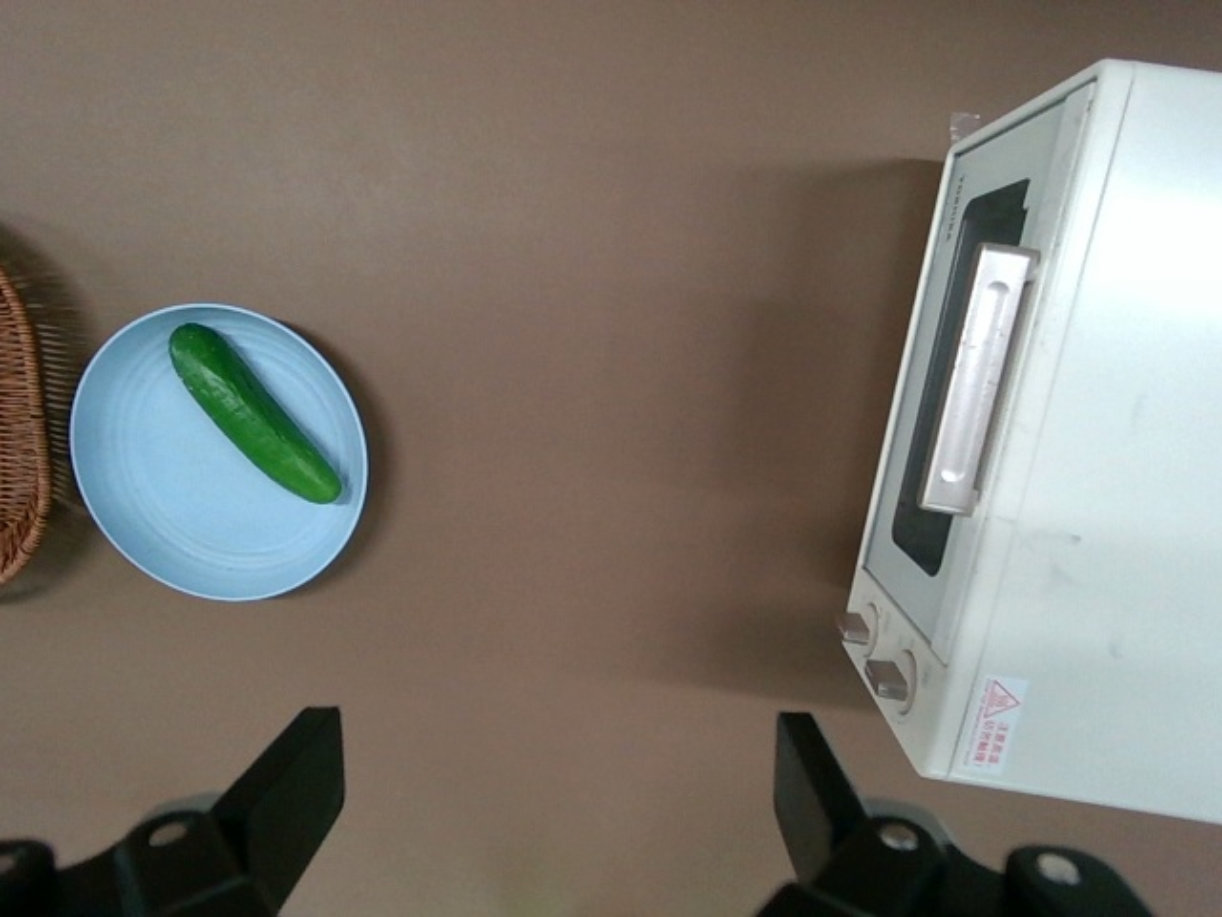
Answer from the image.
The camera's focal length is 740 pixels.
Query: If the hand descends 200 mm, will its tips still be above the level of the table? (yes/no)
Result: Yes.
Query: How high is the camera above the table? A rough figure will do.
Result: About 554 mm.
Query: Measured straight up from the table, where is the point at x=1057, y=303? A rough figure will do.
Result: About 203 mm.
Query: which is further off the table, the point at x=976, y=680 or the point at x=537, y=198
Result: The point at x=976, y=680.
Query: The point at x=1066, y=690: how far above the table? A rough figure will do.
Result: About 203 mm.
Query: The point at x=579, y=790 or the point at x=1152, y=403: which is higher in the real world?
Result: The point at x=1152, y=403.
